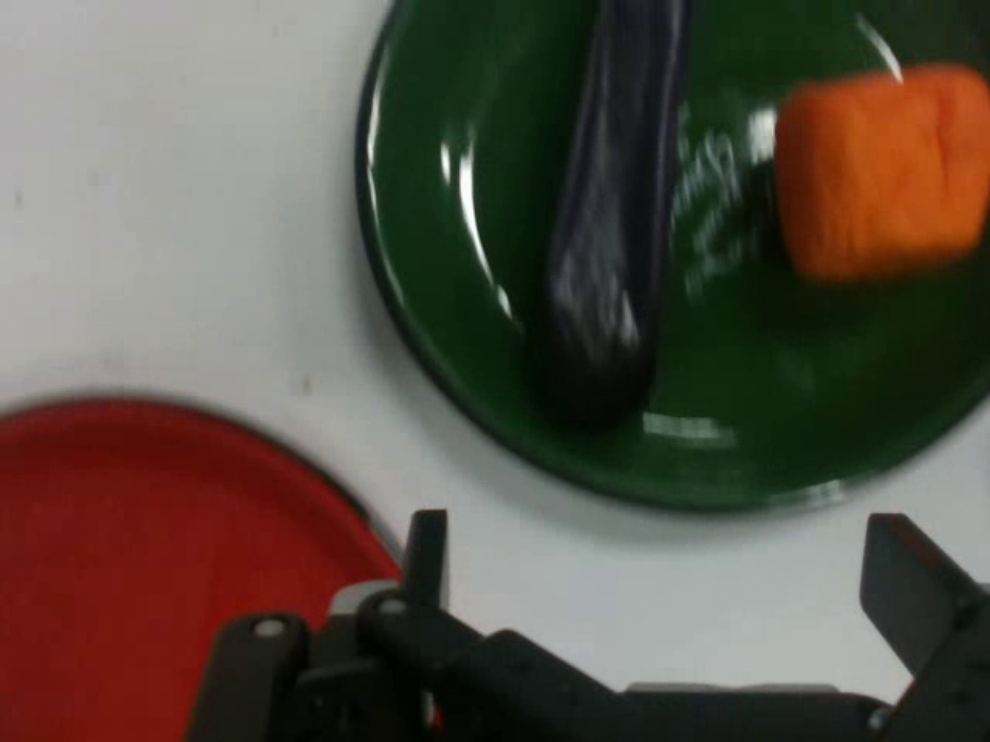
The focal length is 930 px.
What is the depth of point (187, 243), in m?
0.318
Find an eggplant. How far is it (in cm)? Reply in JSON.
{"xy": [604, 263], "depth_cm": 27.2}
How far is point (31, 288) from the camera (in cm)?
32.4
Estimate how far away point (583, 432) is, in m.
0.292
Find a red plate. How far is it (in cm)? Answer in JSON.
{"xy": [153, 558], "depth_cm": 31.1}
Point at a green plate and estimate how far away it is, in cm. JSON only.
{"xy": [449, 234], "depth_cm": 30.4}
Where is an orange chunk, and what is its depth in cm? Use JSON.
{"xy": [882, 170], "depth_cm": 25.3}
